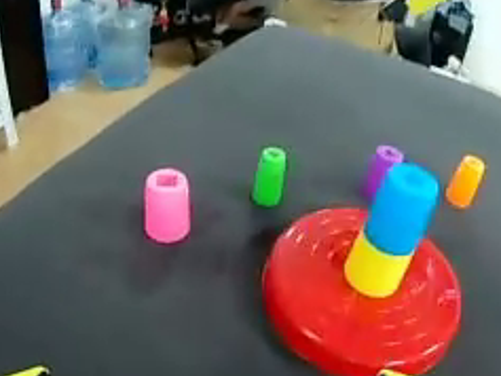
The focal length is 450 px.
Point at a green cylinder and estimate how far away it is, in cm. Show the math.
Location: (267, 193)
Opposite edges: (265, 204), (275, 148)
Size in the image = sqrt((275 - 265)**2 + (204 - 148)**2) = 57 px
True size ~ 5.5 cm
Distance = focal length * true size / size in the image = 450 * 5.5 / 57 = 43.4 cm
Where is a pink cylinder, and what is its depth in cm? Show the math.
Location: (163, 189)
Opposite edges: (167, 170), (167, 241)
Size in the image = 241 - 170 = 71 px
True size ~ 6.2 cm
Distance = focal length * true size / size in the image = 450 * 6.2 / 71 = 39.3 cm
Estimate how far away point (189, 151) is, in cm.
50.2
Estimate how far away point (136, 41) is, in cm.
191.3
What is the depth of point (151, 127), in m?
0.534
